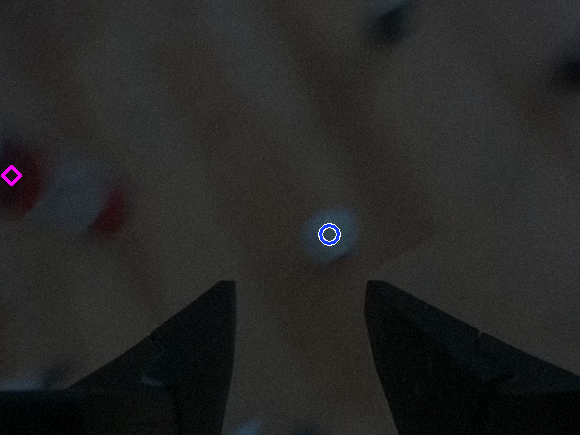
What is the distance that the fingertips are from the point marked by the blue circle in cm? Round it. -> 5 centimeters
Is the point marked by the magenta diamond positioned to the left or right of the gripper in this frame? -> left
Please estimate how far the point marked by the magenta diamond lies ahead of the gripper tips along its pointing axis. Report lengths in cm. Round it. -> 5 centimeters
